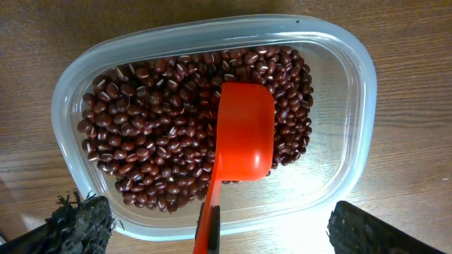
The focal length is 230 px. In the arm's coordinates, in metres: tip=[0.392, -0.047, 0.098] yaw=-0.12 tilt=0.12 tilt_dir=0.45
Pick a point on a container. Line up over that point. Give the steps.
Container: pixel (297, 194)
Where the gripper would land: (216, 156)
Gap right in the picture: about 0.085 m
Gap up in the picture: about -0.079 m
Picture right, in the arm's axes = (cos(yaw), sin(yaw)) = (cos(-0.12), sin(-0.12)) = (0.993, -0.120)
Picture up, in the arm's axes = (-sin(yaw), cos(yaw)) = (0.120, 0.993)
Move = gap right * picture right + gap up * picture up = 0.085 * (0.993, -0.120) + (-0.079) * (0.120, 0.993) = (0.075, -0.089) m
Target = tip + move = (0.392, -0.047) + (0.075, -0.089) = (0.467, -0.136) m
Distance to move = sqrt(0.075^2 + (-0.089)^2) = 0.116 m
Lined up before moving (within 0.02 m)? 0.116 >= 0.02, so no
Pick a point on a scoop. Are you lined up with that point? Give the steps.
Scoop: pixel (245, 124)
Where the gripper would land: (216, 156)
Gap right in the picture: about 0.014 m
Gap up in the picture: about 0.025 m
Picture right, in the arm's axes = (cos(yaw), sin(yaw)) = (cos(-0.12), sin(-0.12)) = (0.993, -0.120)
Picture up, in the arm's axes = (-sin(yaw), cos(yaw)) = (0.120, 0.993)
Move = gap right * picture right + gap up * picture up = 0.014 * (0.993, -0.120) + 0.025 * (0.120, 0.993) = (0.017, 0.023) m
Target = tip + move = (0.392, -0.047) + (0.017, 0.023) = (0.409, -0.024) m
Distance to move = sqrt(0.017^2 + 0.023^2) = 0.029 m
Lined up (within 0.02 m)? 0.029 >= 0.02, so no
